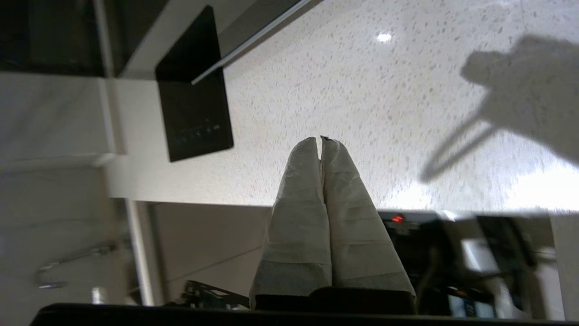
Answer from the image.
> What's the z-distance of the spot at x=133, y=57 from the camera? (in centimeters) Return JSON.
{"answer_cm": 38.2}
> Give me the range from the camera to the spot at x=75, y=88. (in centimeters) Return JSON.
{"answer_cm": 104.6}
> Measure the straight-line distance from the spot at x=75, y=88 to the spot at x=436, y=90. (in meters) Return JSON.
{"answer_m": 1.225}
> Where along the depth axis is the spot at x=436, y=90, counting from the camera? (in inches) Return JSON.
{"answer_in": 8.9}
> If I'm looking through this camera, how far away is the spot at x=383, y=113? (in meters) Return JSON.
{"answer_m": 0.267}
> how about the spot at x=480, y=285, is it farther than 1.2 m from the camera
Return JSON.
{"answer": false}
